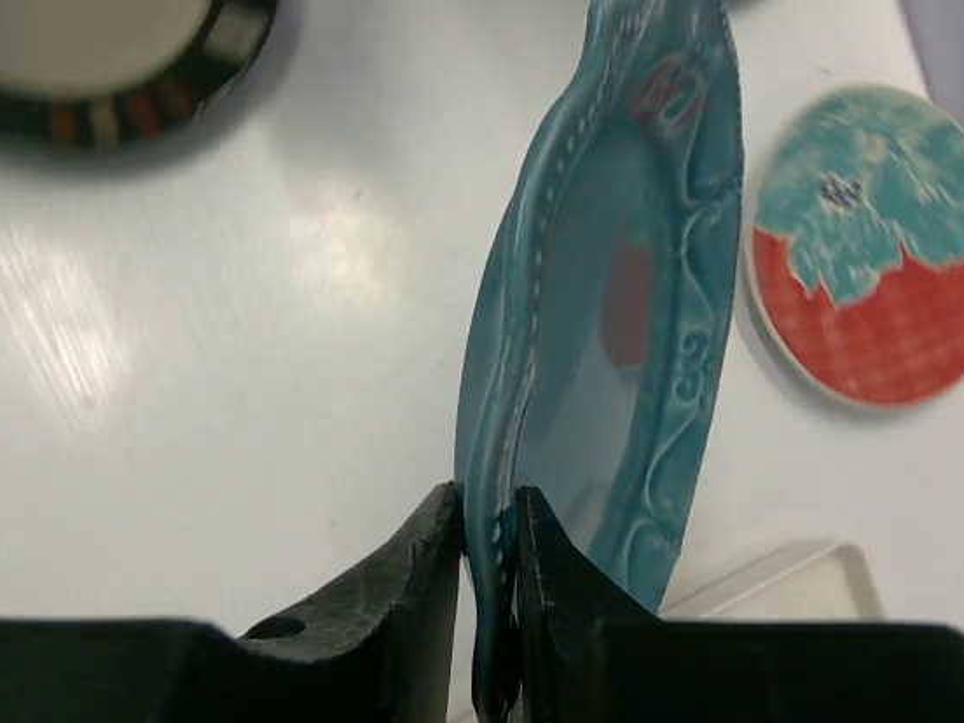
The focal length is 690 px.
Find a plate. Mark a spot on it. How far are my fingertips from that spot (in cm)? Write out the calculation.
Where the fingertips would meet: pixel (488, 500), depth: about 14.9 cm
Plate: pixel (881, 240), depth: about 47.0 cm
Ahead = object depth - fingertip depth = 47.0 - 14.9 = 32.1 cm
Right of the fingertips: about 25.9 cm
Down from the fingertips: about -13.9 cm
Straight-line distance = sqrt(ahead^2 + right^2 + down^2) = sqrt(32.1^2 + 25.9^2 + (-13.9)^2) = 43.5 cm
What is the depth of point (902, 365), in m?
0.466
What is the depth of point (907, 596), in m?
0.488
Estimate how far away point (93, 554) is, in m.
0.349
